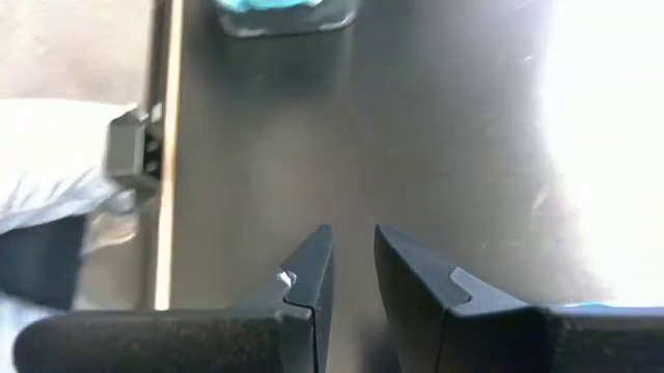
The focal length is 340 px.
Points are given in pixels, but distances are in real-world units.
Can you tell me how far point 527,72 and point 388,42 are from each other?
0.163 m

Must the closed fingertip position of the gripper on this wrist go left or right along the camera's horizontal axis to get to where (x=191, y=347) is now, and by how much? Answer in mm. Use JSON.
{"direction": "left", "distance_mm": 25}

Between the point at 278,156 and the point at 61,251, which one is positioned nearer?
the point at 278,156

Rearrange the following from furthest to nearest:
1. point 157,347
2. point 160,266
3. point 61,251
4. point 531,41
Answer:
point 61,251
point 531,41
point 160,266
point 157,347

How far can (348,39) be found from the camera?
0.364m

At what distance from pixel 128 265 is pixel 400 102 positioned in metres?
0.295

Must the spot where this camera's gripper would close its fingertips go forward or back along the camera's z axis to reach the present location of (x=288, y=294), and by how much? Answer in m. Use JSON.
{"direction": "back", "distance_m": 0.047}

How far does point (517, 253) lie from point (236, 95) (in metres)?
0.312

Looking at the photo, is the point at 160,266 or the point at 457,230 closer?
the point at 160,266

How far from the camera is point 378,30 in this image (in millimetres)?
372

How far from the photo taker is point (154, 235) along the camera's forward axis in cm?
28.8

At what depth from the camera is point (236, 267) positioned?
0.290 m

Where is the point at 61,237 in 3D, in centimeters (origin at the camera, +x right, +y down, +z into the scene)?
(-44.1, 8.7, 55.0)

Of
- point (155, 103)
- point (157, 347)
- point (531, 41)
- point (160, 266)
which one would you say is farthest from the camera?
point (531, 41)

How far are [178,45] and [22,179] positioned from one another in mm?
327

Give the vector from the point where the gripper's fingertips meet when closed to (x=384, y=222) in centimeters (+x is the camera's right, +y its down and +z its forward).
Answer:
(4.0, 1.6, 20.6)

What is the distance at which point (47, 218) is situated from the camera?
0.495 metres

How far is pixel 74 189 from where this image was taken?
0.476 meters

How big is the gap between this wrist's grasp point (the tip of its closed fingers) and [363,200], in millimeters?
211

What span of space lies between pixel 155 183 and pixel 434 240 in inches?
9.85

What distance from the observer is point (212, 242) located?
0.293 m

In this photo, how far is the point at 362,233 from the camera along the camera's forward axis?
31.0 cm

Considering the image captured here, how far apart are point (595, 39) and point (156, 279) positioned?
54.5 centimetres

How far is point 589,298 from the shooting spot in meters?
0.318

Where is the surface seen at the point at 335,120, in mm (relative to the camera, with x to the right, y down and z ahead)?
(5, -64, 337)

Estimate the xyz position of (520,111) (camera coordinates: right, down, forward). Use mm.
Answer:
(206, -80, 365)

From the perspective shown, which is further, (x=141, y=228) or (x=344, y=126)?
(x=344, y=126)
